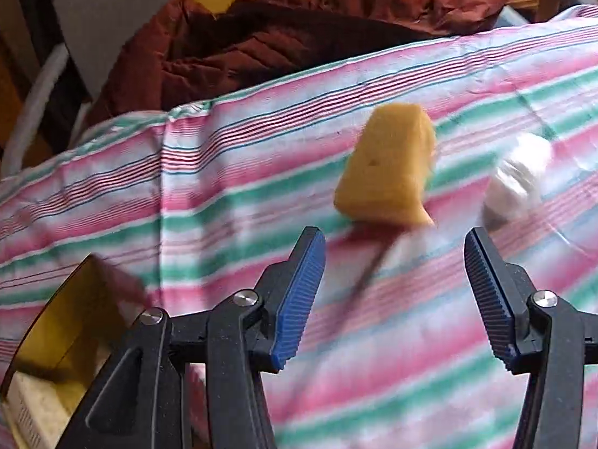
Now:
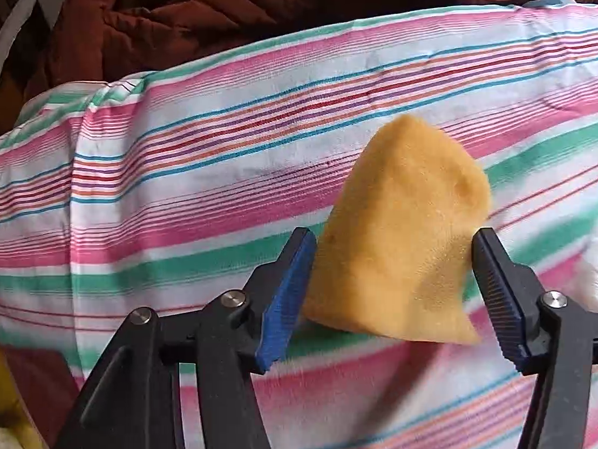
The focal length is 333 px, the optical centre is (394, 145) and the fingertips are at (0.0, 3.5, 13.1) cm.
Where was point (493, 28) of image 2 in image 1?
[437, 52]
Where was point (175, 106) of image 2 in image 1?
[239, 112]
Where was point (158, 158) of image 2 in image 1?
[230, 140]
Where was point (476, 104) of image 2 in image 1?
[424, 95]
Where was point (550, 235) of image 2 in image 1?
[476, 161]
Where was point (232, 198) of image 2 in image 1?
[281, 155]
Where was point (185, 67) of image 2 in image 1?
[240, 92]
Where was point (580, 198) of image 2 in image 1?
[496, 141]
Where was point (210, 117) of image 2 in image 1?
[263, 116]
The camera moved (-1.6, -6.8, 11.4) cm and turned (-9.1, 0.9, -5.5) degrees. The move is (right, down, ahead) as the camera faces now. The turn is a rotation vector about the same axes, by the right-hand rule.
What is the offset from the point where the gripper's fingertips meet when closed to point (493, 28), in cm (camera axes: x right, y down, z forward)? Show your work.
In image 1: (437, 52)
Lens distortion: too large to triangulate
Depth ≈ 21.4 cm
Right of the camera ≈ 6.9 cm
Down from the camera ≈ -8.1 cm
Offset = (right, down, depth) - fingertips = (6.9, -8.1, 21.4) - (0.0, 3.5, 13.1) = (6.9, -11.6, 8.3) cm
Between the fingers? no
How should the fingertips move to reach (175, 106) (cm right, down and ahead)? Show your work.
In image 1: (239, 112)
Lens distortion: large, but it mostly cancels out here
Corrected for the turn = (239, 112) rotated by (9.1, -0.9, 5.5) degrees = (234, 41)
Shift in y = 41 - 106 = -65 px
Pixels from centre = 41 - 145 = -104 px
Depth = (focal length · move down - pixels from centre · move ahead) / shift = (333 · (-6.8) - (-104) · 11.4) / (-65) = (-2264.4 - (-1185.6)) / (-65) = -1078.8 / (-65) = 16.6 cm
Right of the camera ≈ -13.0 cm
Down from the camera ≈ -2.3 cm
Offset = (right, down, depth) - fingertips = (-13.0, -2.3, 16.6) - (0.0, 3.5, 13.1) = (-13.0, -5.8, 3.5) cm
Between the fingers? no
